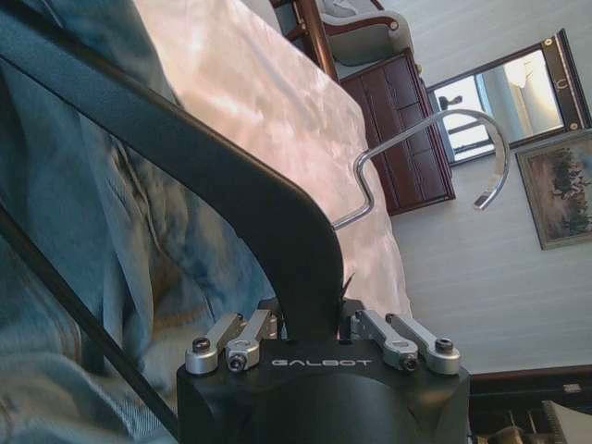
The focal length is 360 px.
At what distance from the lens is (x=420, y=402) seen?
0.10 meters

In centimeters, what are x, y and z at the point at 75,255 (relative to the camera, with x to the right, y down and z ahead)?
(-14.9, 2.2, 24.9)

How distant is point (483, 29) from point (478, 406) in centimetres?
309.7

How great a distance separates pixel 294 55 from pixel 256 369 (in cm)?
81.7

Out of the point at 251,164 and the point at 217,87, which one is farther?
the point at 217,87

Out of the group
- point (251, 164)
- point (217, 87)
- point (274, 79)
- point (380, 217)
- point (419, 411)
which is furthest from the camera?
point (380, 217)

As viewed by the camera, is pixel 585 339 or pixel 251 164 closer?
pixel 251 164

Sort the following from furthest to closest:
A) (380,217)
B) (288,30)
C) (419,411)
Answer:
(288,30) → (380,217) → (419,411)

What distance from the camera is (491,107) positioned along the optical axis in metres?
2.87

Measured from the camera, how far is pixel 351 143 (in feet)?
3.67

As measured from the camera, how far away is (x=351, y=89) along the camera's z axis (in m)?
2.82

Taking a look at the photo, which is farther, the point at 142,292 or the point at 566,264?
the point at 566,264

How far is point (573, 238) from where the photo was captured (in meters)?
2.79

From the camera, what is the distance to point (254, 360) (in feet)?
0.40

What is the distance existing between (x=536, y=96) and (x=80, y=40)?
3363 mm

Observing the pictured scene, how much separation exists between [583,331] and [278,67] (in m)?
3.38

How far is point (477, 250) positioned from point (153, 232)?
10.759ft

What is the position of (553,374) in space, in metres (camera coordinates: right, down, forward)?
(2.080, 1.196, 2.839)

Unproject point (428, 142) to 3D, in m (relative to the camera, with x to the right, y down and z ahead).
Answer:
(1.014, -0.598, 2.666)

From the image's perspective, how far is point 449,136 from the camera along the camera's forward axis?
301.6 centimetres

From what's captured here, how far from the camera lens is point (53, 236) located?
0.24m

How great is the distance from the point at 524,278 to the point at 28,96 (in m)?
3.48

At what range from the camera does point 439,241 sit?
3174 millimetres
